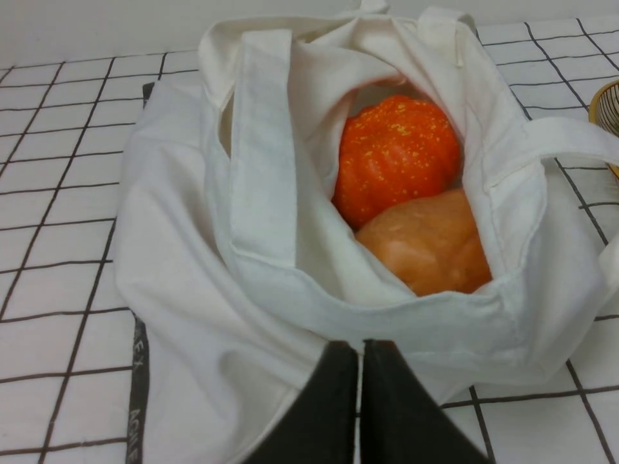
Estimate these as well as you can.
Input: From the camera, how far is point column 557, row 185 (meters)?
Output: about 0.231 meters
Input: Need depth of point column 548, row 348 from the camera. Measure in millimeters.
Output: about 216 millimeters
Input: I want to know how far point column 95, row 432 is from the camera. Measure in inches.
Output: about 10.4 inches
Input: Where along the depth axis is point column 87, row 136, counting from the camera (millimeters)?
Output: about 442 millimeters
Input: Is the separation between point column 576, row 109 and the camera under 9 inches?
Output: no
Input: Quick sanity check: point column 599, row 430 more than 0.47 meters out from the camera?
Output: no
